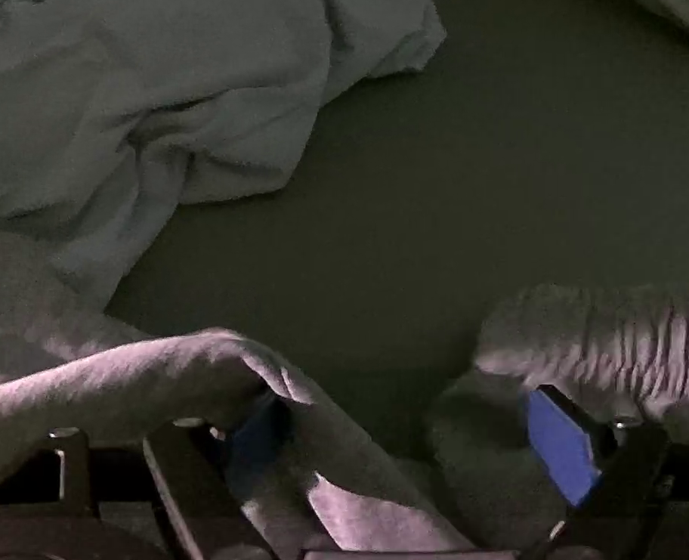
Guess how far the point at 505,477 is from the lens. Use cm. -> 17.0cm.
Please report the distance between the lens and the point at 668,397. Use cm. -> 16.6cm.
Depth of the point at 682,388 from the viewer in cm? -> 16.3cm.
How far is the point at 242,558 from where the picture was taken in cm? -> 6.2cm.
The point at 637,166 — depth in cm? -> 28.3cm.
Which is closer to the camera if you compare the point at 229,75 and the point at 4,539? -> The point at 4,539.
